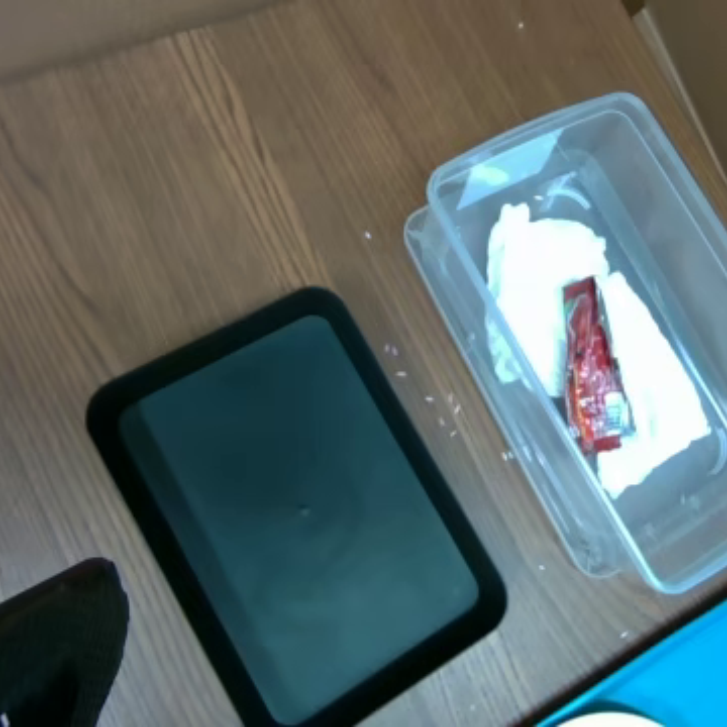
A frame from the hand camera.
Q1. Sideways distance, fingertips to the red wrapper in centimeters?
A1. right 11.8 cm

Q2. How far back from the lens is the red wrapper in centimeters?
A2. roughly 49.8 cm

